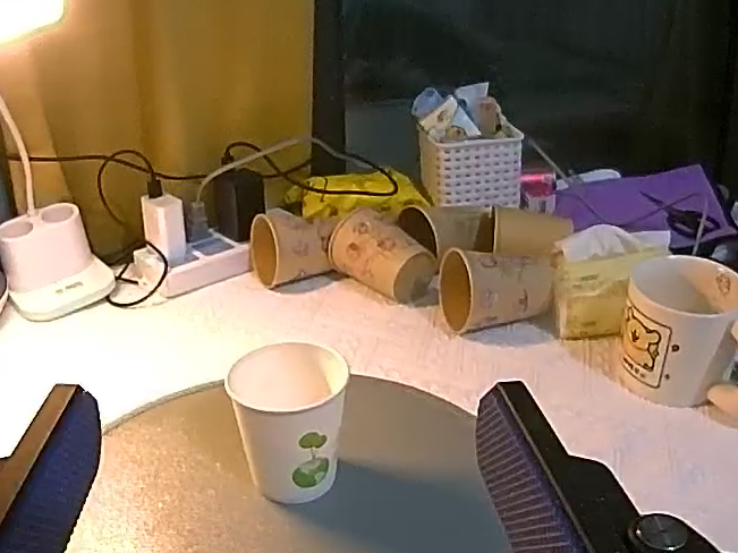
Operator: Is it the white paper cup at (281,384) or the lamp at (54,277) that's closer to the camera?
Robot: the white paper cup
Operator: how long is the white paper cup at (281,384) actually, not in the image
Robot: around 9.8 cm
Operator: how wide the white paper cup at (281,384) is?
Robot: around 5.9 cm
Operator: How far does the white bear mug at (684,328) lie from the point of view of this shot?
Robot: around 42.3 cm
